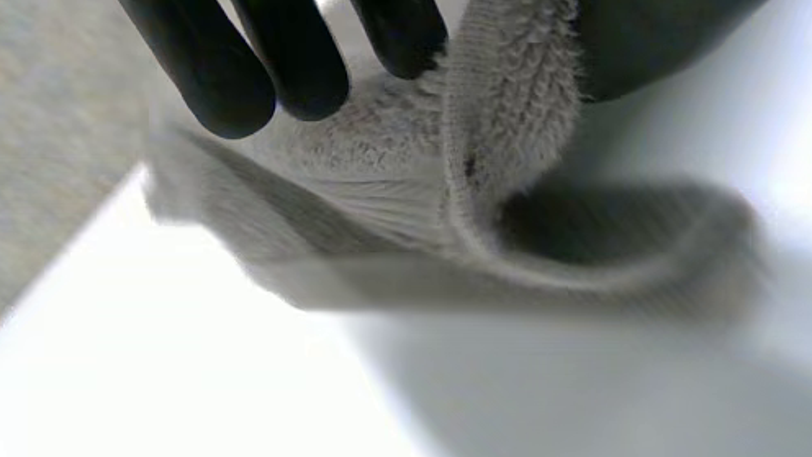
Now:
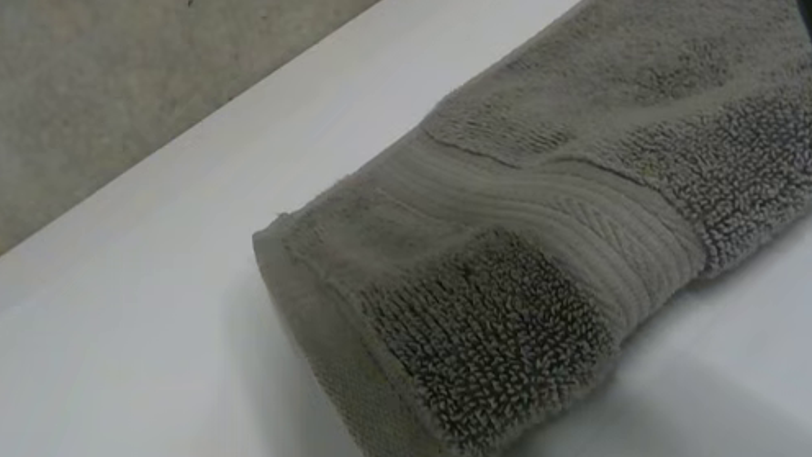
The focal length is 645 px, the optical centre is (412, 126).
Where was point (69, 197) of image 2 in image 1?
[50, 246]
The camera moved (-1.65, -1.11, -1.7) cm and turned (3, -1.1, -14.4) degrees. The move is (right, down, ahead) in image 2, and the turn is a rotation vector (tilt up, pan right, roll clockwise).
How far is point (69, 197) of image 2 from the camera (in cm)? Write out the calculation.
Match in image 1: (50, 246)
Lens distortion: small
Corrected for the turn = (50, 246) rotated by (-3, 1.1, 14.4) degrees = (41, 187)
Parallax in x = 41 - 69 = -28 px
Pixels from centre = 41 - 412 = -371 px
Depth = (focal length × move right - pixels from centre × move ahead) / parallax = (645 × (-1.65) - (-371) × (-1.7)) / (-28) = (-1064.25 - 630.7) / (-28) = -1694.95 / (-28) = 60.5 cm
